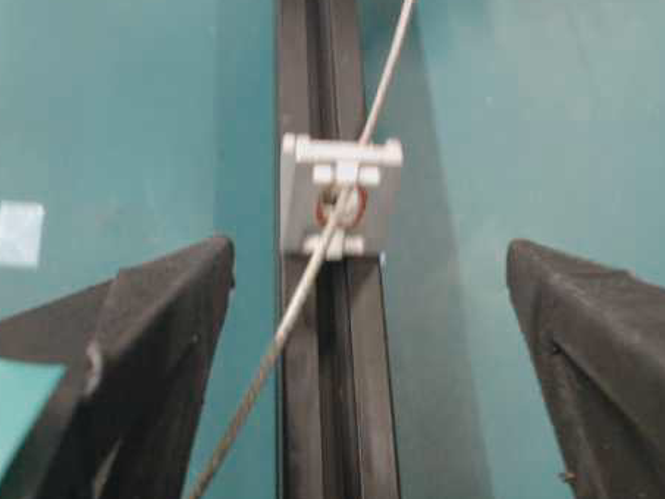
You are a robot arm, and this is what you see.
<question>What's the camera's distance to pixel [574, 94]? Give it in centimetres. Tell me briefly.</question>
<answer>I'd say 28.2 cm.</answer>
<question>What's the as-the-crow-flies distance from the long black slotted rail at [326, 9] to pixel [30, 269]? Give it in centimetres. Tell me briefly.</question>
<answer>That's roughly 9.4 cm.</answer>
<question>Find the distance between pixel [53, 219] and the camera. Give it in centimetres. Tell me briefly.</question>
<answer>It's roughly 22.9 cm from the lens.</answer>
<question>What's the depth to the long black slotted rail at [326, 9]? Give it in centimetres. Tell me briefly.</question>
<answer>23.5 cm or so.</answer>
